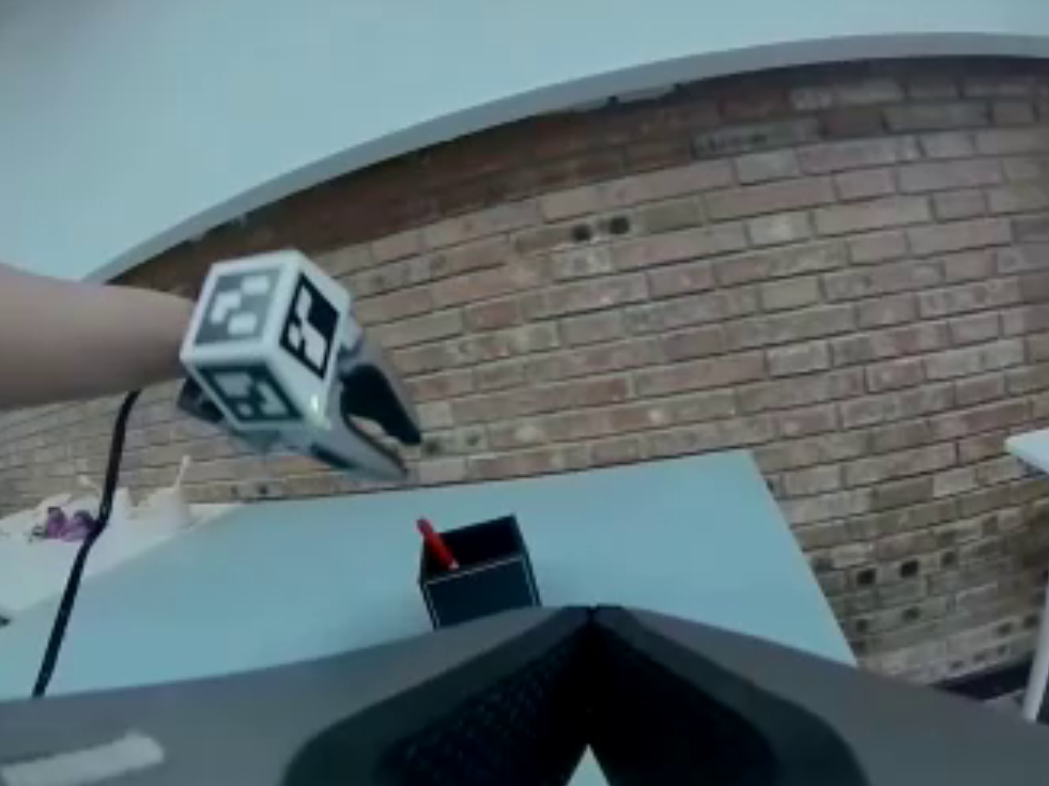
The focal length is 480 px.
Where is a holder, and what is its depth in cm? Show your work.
Position in the image: (486, 579)
Opposite edges: (418, 585), (527, 557)
Apparent size = √((527 − 418)² + (585 − 557)²) = 113 px
Real size ≈ 8.2 cm
Distance from the camera = focal length × real size ÷ apparent size = 480 × 8.2 ÷ 113 = 34.8 cm
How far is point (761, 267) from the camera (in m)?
0.786
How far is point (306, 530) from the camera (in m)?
0.773
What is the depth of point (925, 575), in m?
0.808
